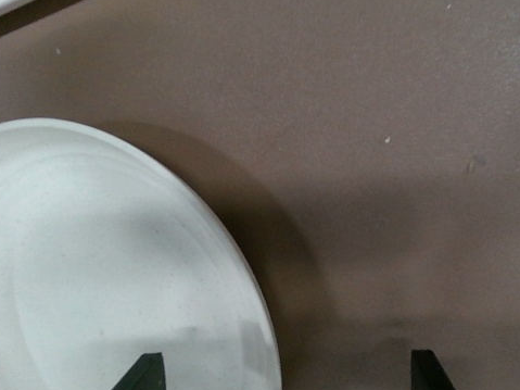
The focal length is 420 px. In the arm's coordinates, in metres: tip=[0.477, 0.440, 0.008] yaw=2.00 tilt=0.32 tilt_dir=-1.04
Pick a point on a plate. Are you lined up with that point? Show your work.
Plate: pixel (100, 264)
Spot straight below the gripper: (288, 358)
Offset right in the image ~ -0.091 m
Offset up in the image ~ 0.031 m
Image right, in the arm's axes = (cos(yaw), sin(yaw)) = (cos(2.00), sin(2.00)) = (-0.416, 0.909)
Image up, in the arm's axes = (-sin(yaw), cos(yaw)) = (-0.909, -0.416)
Move = offset right * image right + offset up * image up = -0.091 * (-0.416, 0.909) + 0.031 * (-0.909, -0.416) = (0.010, -0.096) m
New position = tip + move = (0.477, 0.440) + (0.010, -0.096) = (0.487, 0.344) m
Length of the move = sqrt(0.010**2 + (-0.096)**2) = 0.097 m
Lined up (within 0.02 m)? 0.097 >= 0.02, so no
